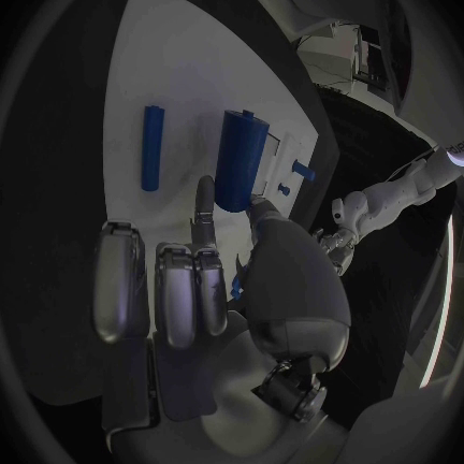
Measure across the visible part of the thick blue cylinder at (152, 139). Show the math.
Physical size ≈ 5.0 cm
Endpoints: (149, 190), (154, 107)
Apparent size = √((154 - 149)² + (190 - 107)²) = 83 px
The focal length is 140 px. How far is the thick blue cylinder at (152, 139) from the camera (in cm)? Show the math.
Distance from the camera = focal length · physical size / apparent size = 140 · 5.0 / 83 = 8.4 cm
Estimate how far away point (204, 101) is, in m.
0.110
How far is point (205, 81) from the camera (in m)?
0.101
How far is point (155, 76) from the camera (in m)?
0.076
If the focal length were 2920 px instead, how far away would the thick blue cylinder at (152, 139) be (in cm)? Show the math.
Distance from the camera = focal length · physical size / apparent size = 2920 · 5.0 / 83 = 175.9 cm
